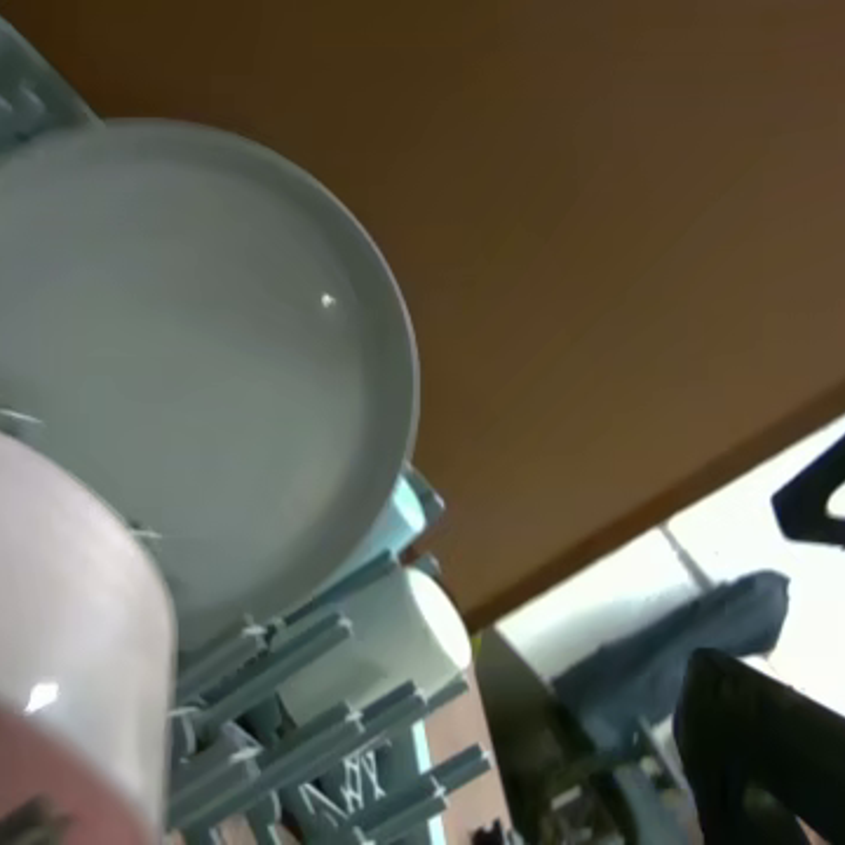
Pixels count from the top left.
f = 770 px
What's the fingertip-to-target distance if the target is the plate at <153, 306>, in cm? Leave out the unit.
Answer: 19.9
